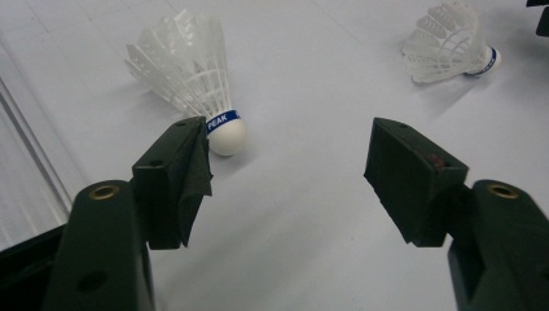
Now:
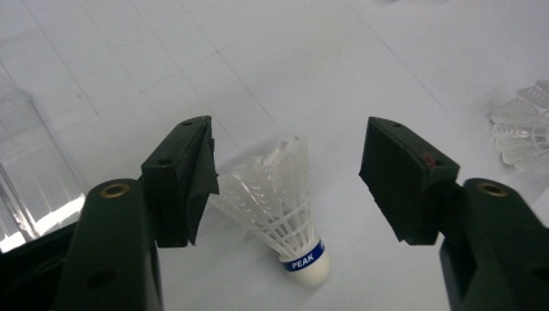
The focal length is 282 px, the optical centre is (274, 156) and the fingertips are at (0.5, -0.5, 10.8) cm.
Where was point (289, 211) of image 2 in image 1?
[201, 70]
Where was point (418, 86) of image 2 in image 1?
[338, 26]
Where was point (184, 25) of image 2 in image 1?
out of view
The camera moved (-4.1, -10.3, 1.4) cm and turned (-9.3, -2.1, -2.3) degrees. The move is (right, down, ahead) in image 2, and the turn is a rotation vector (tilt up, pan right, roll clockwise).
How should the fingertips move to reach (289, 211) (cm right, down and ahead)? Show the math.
In image 1: (201, 70)
Lens distortion: small
Without the rotation = (201, 70) rotated by (9.3, 2.1, 2.3) degrees = (212, 15)
Disparity in y = 15 - 211 = -196 px
Pixels from centre = 15 - 156 = -141 px
Depth = (focal length * move down - pixels from centre * move ahead) / disparity = (282 * (-10.3) - (-141) * 1.4) / (-196) = (-2904.6 - (-197.4)) / (-196) = -2707.2 / (-196) = 13.8 cm
Right of the camera = (x - centre x) * depth / focal length = (289 - 274) * 13.8 / 282 = 0.7 cm
Down from the camera = (y - centre y) * depth / focal length = (211 - 156) * 13.8 / 282 = 2.7 cm
Offset = (right, down, depth) - fingertips = (0.7, 2.7, 13.8) - (0.5, -0.5, 10.8) = (0.2, 3.2, 3.0) cm
Between the fingers? no
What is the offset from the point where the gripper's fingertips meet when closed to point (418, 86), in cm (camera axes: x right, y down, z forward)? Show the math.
In image 1: (338, 26)
Lens distortion: small
Without the rotation = (338, 26) rotated by (9.3, 2.1, 2.3) degrees = (362, -33)
Disparity in y = -33 - 86 = -119 px
Pixels from centre = -33 - 156 = -189 px
Depth = (focal length * move down - pixels from centre * move ahead) / disparity = (282 * (-10.3) - (-189) * 1.4) / (-119) = (-2904.6 - (-264.6)) / (-119) = -2640 / (-119) = 22.2 cm
Right of the camera = (x - centre x) * depth / focal length = (418 - 274) * 22.2 / 282 = 11.3 cm
Down from the camera = (y - centre y) * depth / focal length = (86 - 156) * 22.2 / 282 = -5.5 cm
Offset = (right, down, depth) - fingertips = (11.3, -5.5, 22.2) - (0.5, -0.5, 10.8) = (10.8, -5.0, 11.4) cm
Between the fingers? no
